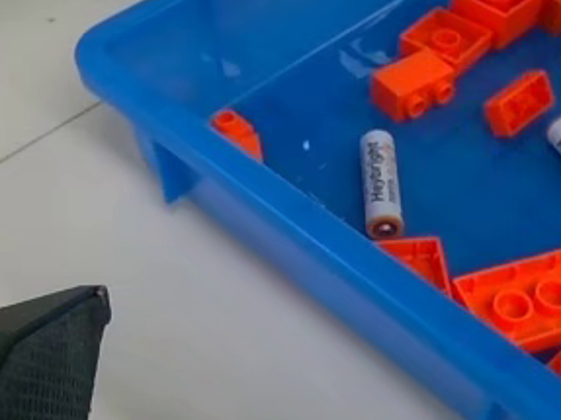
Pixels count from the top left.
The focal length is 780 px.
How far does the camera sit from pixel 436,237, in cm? I'd say 27.1 centimeters.
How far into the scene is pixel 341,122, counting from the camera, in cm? Depth: 31.2 centimeters.
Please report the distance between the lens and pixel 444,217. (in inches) I'd say 10.9 inches.
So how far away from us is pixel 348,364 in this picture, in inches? Depth: 9.5 inches.
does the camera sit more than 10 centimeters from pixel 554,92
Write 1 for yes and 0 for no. 1
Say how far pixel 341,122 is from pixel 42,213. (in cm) 12.1 centimeters
